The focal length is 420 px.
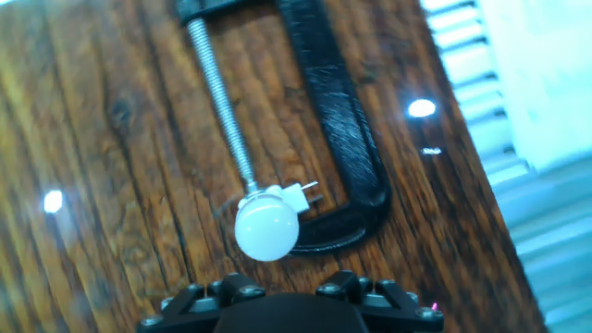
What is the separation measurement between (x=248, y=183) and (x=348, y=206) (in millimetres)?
100

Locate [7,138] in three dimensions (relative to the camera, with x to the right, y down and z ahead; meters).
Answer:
(-0.284, -0.024, 0.409)

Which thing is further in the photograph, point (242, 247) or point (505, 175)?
point (505, 175)

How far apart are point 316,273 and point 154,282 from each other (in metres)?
0.162

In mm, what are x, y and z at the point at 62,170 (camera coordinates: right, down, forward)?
(-231, 8, 411)

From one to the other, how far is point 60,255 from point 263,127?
23.5 cm

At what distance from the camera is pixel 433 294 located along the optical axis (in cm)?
42.5

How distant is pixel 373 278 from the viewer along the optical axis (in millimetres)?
423

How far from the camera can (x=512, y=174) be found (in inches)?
16.88

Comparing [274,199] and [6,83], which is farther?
[6,83]

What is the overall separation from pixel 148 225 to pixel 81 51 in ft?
0.599

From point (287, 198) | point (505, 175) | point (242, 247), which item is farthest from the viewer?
point (505, 175)

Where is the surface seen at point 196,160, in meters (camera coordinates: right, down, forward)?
(-0.102, -0.002, 0.416)

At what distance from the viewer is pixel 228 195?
418 mm

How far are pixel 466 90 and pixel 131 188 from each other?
35.0 cm

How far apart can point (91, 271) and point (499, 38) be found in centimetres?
46.9

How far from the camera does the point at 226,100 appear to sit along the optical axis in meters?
0.396

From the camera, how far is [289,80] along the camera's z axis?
0.419 metres

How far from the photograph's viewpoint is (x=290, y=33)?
406mm

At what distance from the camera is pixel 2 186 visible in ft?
1.342

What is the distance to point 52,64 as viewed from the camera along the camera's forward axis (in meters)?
0.411

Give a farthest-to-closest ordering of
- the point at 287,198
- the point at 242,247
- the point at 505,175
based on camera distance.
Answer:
1. the point at 505,175
2. the point at 287,198
3. the point at 242,247

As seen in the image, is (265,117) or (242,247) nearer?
(242,247)
